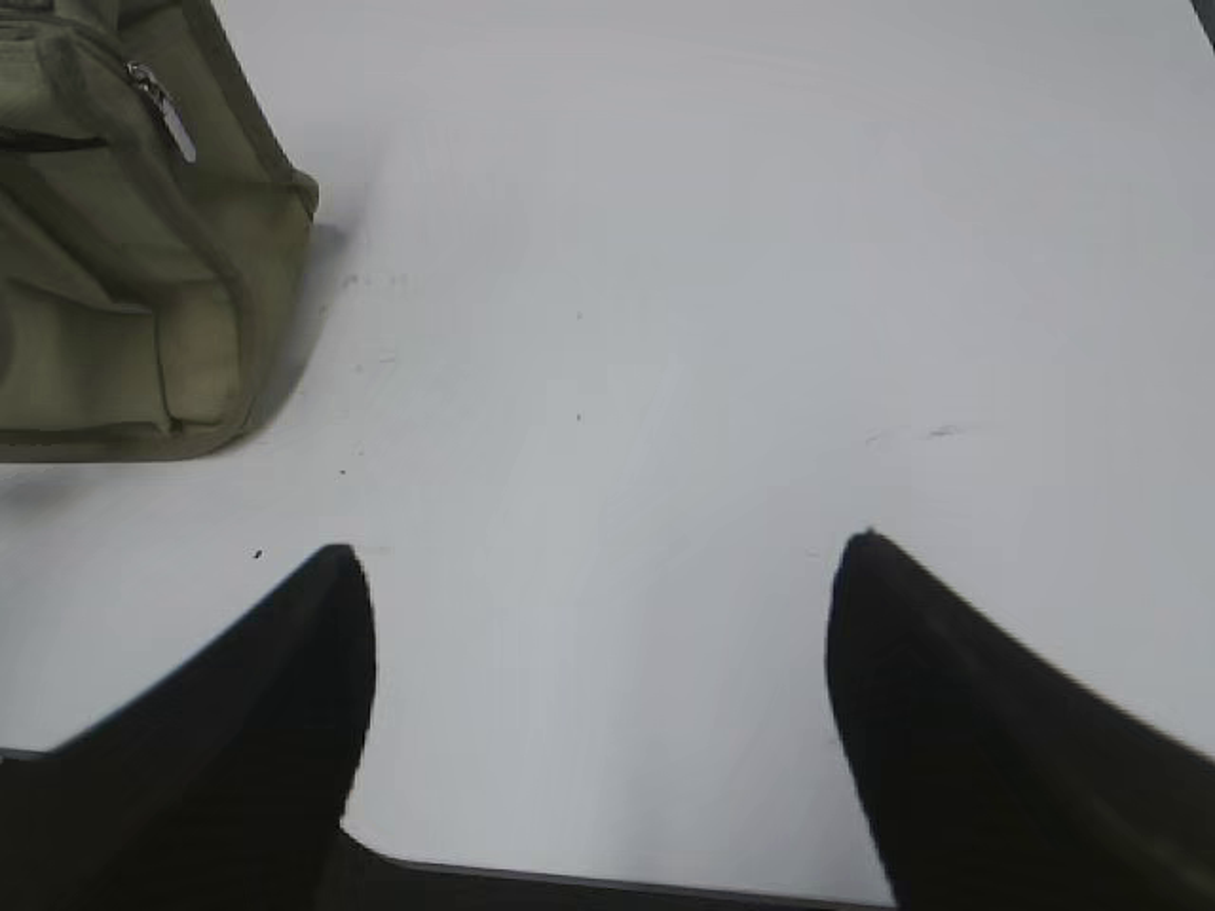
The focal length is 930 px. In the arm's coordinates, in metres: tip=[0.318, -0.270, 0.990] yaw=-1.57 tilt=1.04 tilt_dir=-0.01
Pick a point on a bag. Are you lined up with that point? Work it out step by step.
Bag: at (133, 266)
Spot straight below the gripper: (589, 895)
Offset right in the picture ≈ -0.179 m
Offset up in the picture ≈ 0.217 m
Picture right, in the arm's axes = (cos(yaw), sin(yaw)) = (cos(-1.57), sin(-1.57)) = (0.001, -1.000)
Picture up, in the arm's axes = (-sin(yaw), cos(yaw)) = (1.000, 0.001)
Move = offset right * picture right + offset up * picture up = -0.179 * (0.001, -1.000) + 0.217 * (1.000, 0.001) = (0.217, 0.179) m
Target = tip + move = (0.318, -0.270) + (0.217, 0.179) = (0.535, -0.091) m
Length of the move = sqrt(0.217^2 + 0.179^2) = 0.281 m
Lined up (within 0.02 m)? 0.281 >= 0.02, so no
